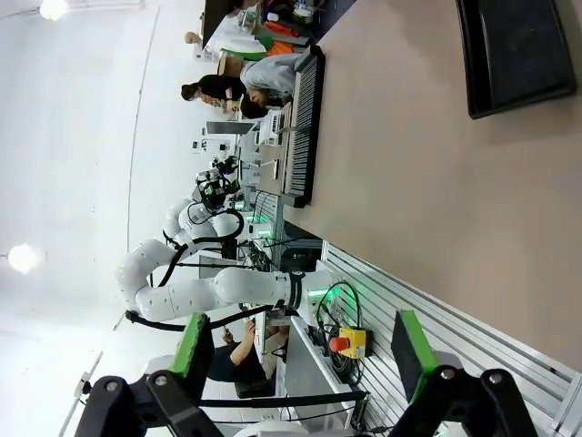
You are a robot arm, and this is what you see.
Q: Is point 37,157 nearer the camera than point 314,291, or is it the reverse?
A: Point 314,291
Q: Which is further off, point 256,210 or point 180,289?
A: Point 256,210
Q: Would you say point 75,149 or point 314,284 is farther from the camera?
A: Point 75,149
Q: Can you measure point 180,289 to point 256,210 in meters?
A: ~1.98 meters
